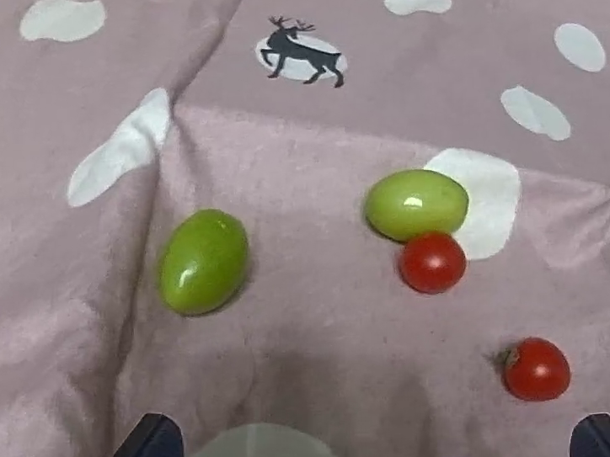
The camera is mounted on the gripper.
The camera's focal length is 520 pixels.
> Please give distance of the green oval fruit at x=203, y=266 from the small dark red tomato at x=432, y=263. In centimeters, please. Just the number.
10.3
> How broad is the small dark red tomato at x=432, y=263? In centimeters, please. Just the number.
3.0
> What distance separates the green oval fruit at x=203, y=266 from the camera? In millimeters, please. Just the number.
185
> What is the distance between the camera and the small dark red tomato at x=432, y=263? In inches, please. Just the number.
9.3
